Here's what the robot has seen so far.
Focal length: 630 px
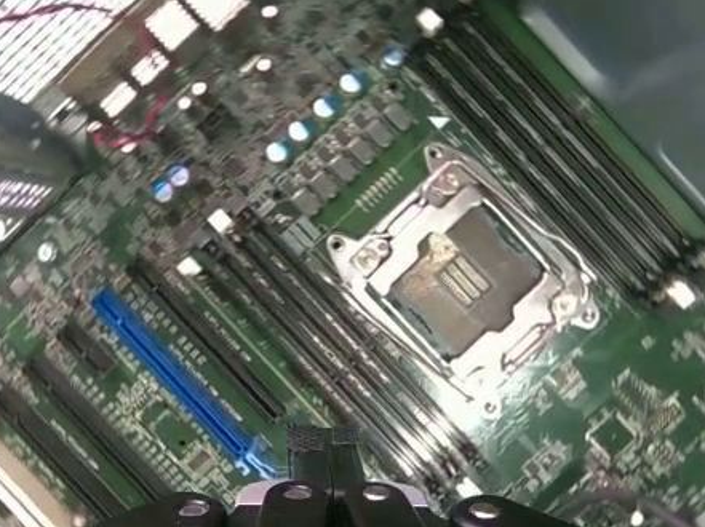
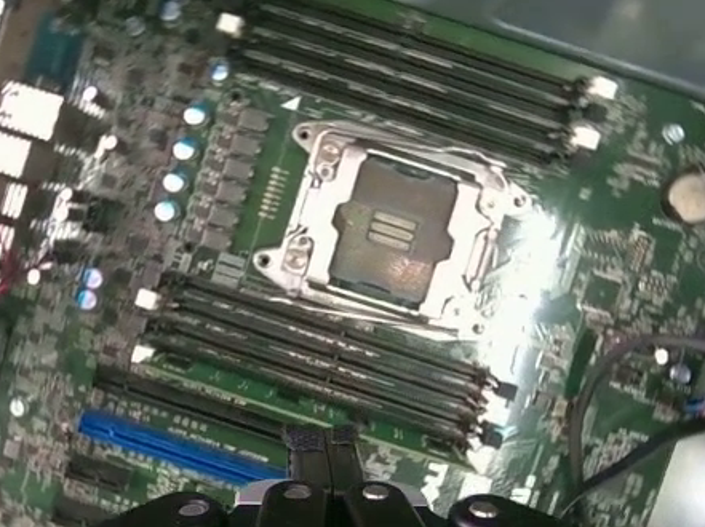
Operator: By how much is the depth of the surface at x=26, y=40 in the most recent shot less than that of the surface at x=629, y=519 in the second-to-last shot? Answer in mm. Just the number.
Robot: 38
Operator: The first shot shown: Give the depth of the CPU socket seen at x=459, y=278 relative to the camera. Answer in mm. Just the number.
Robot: 268
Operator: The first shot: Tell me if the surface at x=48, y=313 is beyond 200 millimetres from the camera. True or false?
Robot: True.
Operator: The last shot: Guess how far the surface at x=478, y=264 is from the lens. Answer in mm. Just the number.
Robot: 267
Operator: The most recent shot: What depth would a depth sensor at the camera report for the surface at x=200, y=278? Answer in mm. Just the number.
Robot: 263
